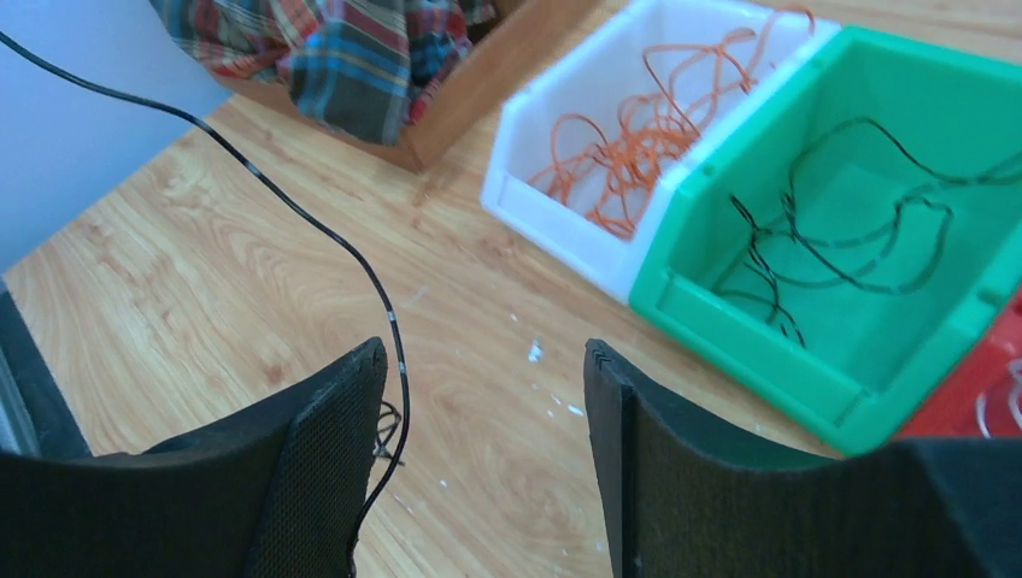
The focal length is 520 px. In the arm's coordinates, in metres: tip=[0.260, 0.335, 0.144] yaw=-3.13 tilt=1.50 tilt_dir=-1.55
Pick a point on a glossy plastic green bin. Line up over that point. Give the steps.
Glossy plastic green bin: pixel (850, 382)
Spot straight below the gripper: (561, 482)
Gap right in the picture ≈ 0.125 m
Gap up in the picture ≈ 0.018 m
Picture right, in the arm's axes = (cos(yaw), sin(yaw)) = (cos(-3.13), sin(-3.13)) = (-1.000, -0.012)
Picture up, in the arm's axes = (-sin(yaw), cos(yaw)) = (0.012, -1.000)
Move = gap right * picture right + gap up * picture up = 0.125 * (-1.000, -0.012) + 0.018 * (0.012, -1.000) = (-0.125, -0.019) m
Goal = tip + move = (0.260, 0.335) + (-0.125, -0.019) = (0.135, 0.316) m
Length of the move = sqrt((-0.125)^2 + (-0.019)^2) = 0.126 m
Lined up before the move (within 0.02 m)? 0.126 >= 0.02, so no
